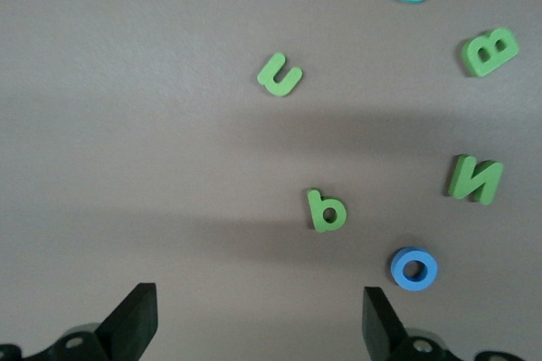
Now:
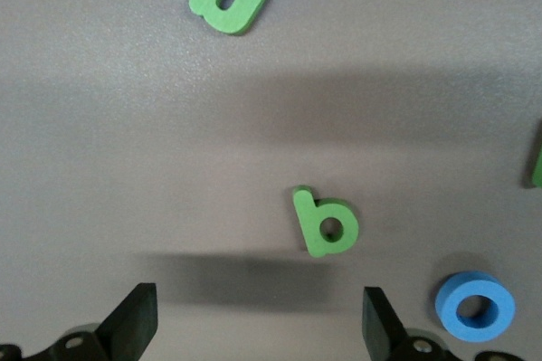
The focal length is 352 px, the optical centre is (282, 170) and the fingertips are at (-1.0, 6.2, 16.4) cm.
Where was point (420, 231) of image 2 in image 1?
[383, 219]
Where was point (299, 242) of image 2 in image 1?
[309, 222]
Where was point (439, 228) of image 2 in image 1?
[394, 218]
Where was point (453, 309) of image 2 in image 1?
[401, 270]
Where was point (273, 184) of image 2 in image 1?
[295, 185]
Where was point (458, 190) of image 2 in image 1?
[406, 195]
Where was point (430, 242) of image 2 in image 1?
[389, 227]
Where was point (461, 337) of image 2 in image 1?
[406, 287]
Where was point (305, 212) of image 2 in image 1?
[315, 203]
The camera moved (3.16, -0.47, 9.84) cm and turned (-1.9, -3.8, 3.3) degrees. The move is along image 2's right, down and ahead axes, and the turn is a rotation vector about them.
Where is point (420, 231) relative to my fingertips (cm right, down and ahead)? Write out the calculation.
Match in image 1: (383, 219)
Lens distortion: small
Without the rotation = (383, 219) rotated by (1.9, 3.8, -3.3) degrees = (411, 201)
Shift in y = 201 − 231 = -30 px
Pixels from centre = 201 − 170 = 31 px
Depth = (focal length × move down − pixels from centre × move ahead) ÷ shift = (352 × (-0.47) − 31 × 9.84) ÷ (-30) = (-165.44 − 305.04) ÷ (-30) = -470.48 ÷ (-30) = 15.7 cm
Right of the camera = (x − centre x) × depth ÷ focal length = (420 − 282) × 15.7 ÷ 352 = 6.2 cm
Down from the camera = (y − centre y) × depth ÷ focal length = (231 − 170) × 15.7 ÷ 352 = 2.7 cm
From the fingertips = (right, down, depth) − fingertips = (6.2, 2.7, 15.7) − (-1.0, 6.2, 16.4) = (7.2, -3.5, -0.7) cm
Between the fingers? no
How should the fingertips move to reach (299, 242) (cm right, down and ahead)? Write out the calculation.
Match in image 1: (309, 222)
Lens distortion: small
Without the rotation = (309, 222) rotated by (1.9, 3.8, -3.3) degrees = (335, 208)
Shift in x = 335 − 299 = 36 px
Pixels from centre = 335 − 282 = 53 px
Depth = (focal length × move right − pixels from centre × move ahead) ÷ shift = (352 × 3.16 − 53 × 9.84) ÷ 36 = (1112.32 − 521.52) ÷ 36 = 590.8 ÷ 36 = 16.4 cm
Right of the camera = (x − centre x) × depth ÷ focal length = (299 − 282) × 16.4 ÷ 352 = 0.8 cm
Down from the camera = (y − centre y) × depth ÷ focal length = (242 − 170) × 16.4 ÷ 352 = 3.4 cm
From the fingertips = (right, down, depth) − fingertips = (0.8, 3.4, 16.4) − (-1.0, 6.2, 16.4) = (1.8, -2.8, 0.0) cm
Between the fingers? no
